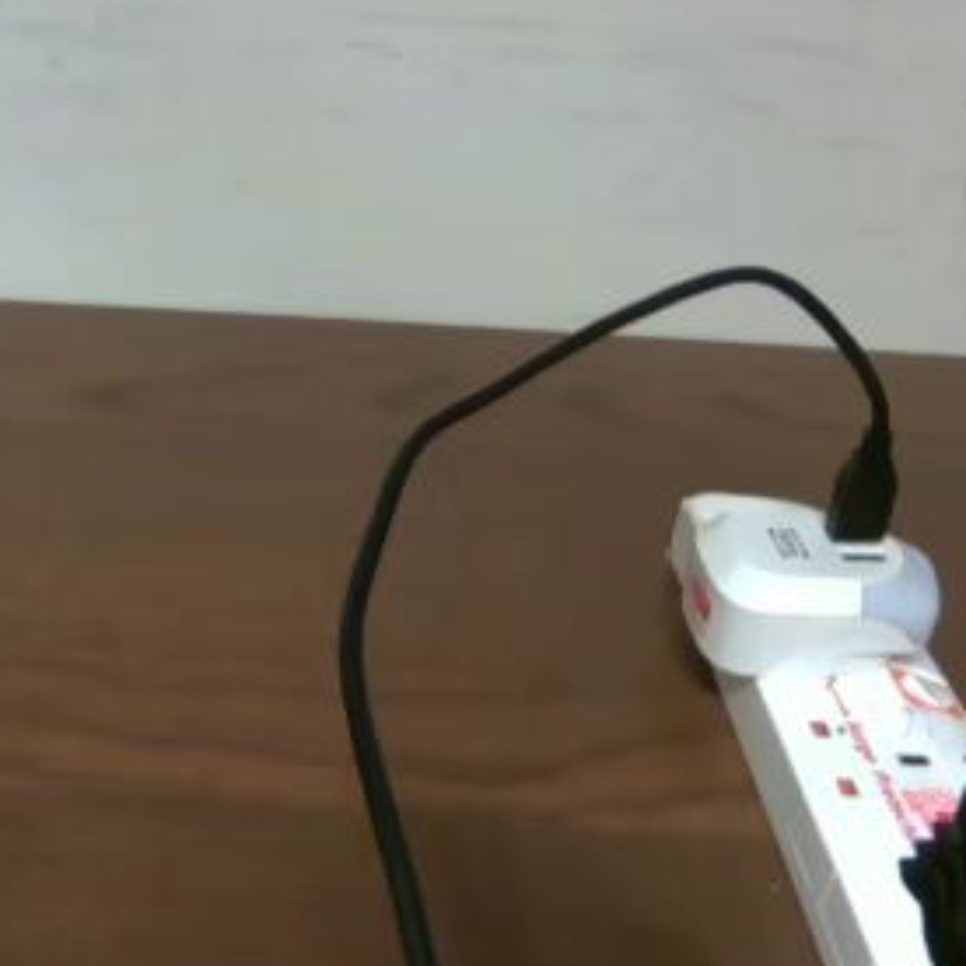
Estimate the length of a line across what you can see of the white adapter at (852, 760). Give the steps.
True size ≈ 6.3 cm
Endpoints: (761, 797), (965, 716)
Apparent size = √((965 - 761)² + (797 - 716)²) = 219 px
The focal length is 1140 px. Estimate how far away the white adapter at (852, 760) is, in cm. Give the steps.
Distance from the camera = focal length · true size / apparent size = 1140 · 6.3 / 219 = 32.8 cm
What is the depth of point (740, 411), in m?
0.539
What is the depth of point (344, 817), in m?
0.316
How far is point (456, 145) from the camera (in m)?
0.565
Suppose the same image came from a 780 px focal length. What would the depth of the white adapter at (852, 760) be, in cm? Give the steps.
Distance from the camera = focal length · true size / apparent size = 780 · 6.3 / 219 = 22.4 cm
